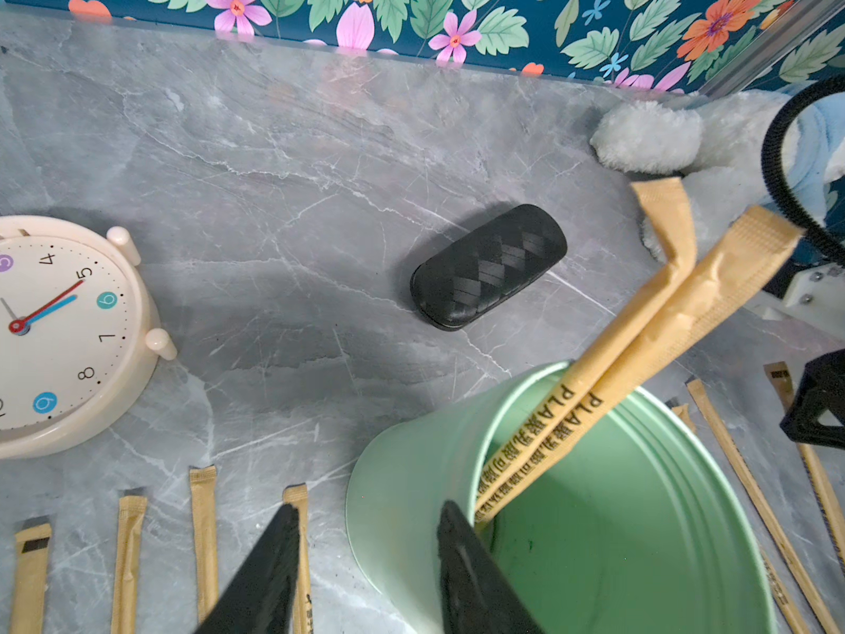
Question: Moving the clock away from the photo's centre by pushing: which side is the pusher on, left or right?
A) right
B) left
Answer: A

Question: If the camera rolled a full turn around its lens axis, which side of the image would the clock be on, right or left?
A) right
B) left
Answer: B

